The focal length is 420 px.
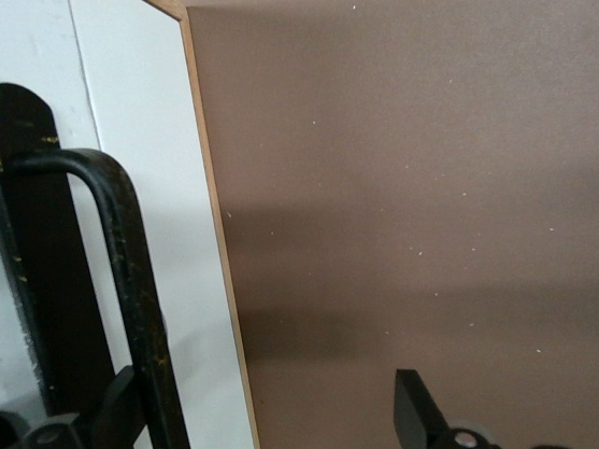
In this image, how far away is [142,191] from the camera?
0.203 metres

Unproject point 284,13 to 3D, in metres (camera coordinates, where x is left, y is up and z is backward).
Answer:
(0.009, 0.130, -0.259)

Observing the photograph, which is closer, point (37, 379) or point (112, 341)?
point (37, 379)

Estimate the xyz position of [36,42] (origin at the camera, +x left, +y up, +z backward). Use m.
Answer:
(0.091, 0.063, -0.145)

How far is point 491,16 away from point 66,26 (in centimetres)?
21.8

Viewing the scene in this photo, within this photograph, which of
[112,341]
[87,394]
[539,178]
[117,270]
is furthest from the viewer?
[539,178]

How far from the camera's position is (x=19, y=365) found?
0.128 metres

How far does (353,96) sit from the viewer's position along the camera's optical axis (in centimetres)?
26.1

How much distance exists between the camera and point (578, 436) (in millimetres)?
276

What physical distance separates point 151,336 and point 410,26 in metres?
0.223

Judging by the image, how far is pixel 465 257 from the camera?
0.267 meters

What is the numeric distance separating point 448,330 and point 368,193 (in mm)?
107

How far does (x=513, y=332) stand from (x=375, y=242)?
108 mm

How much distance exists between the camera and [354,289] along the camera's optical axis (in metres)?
0.285

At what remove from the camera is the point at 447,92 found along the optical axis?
9.86 inches

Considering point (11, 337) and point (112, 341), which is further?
point (112, 341)

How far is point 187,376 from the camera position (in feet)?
0.754

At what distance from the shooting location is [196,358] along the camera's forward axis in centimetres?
24.2

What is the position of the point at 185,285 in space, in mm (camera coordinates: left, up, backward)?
(66, -35, -239)

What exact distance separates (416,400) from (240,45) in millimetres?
232

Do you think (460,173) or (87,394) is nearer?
(87,394)

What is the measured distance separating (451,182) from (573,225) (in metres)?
0.077

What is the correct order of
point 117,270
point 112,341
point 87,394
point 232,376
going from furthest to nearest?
point 232,376
point 112,341
point 87,394
point 117,270
